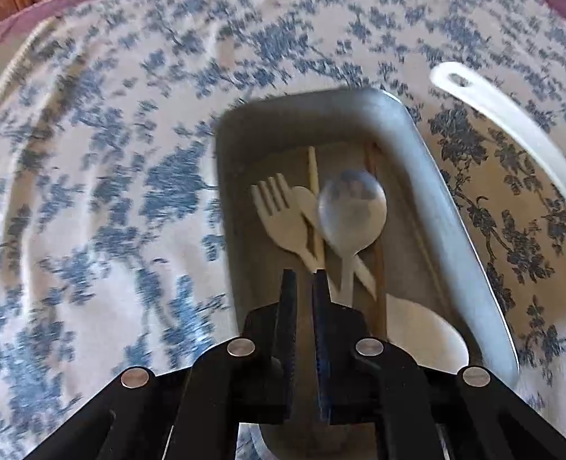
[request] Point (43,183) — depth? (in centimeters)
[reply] Roughly 26.2 cm.
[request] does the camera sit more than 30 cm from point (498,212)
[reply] no
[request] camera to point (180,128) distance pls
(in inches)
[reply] Somewhere near 10.9 in.
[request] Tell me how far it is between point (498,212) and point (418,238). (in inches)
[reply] Roughly 2.9 in.
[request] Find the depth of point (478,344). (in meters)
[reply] It's roughly 0.168 m from the lens.
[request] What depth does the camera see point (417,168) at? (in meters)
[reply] Around 0.203 m.
